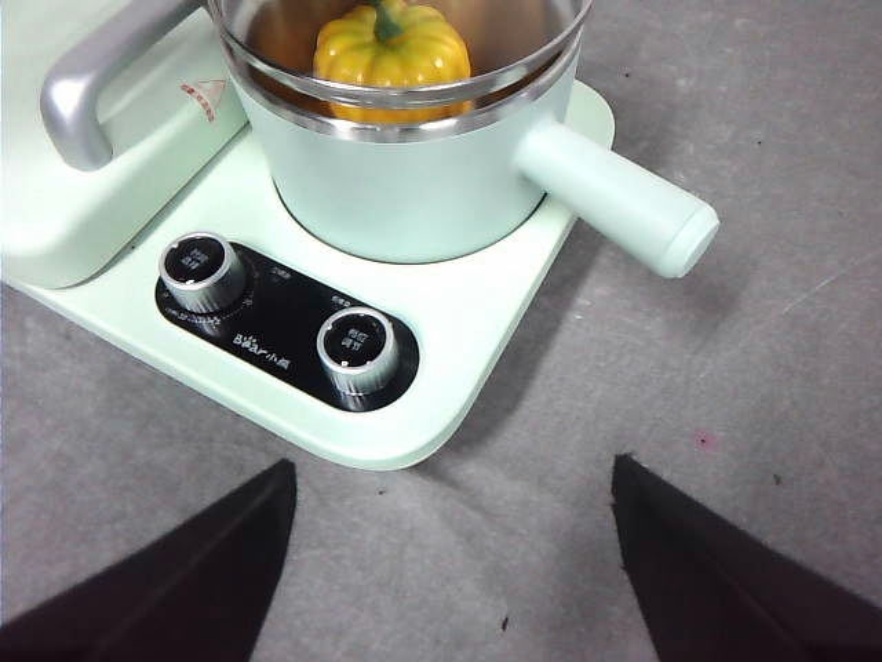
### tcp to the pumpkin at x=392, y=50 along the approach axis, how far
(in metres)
Around 0.227 m to go.

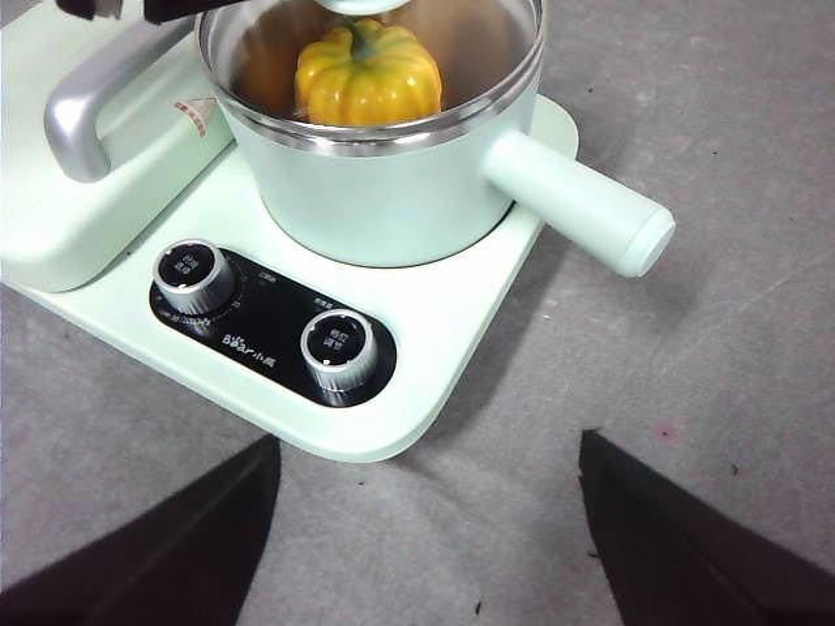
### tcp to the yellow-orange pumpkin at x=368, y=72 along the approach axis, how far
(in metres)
Around 0.228 m to go.

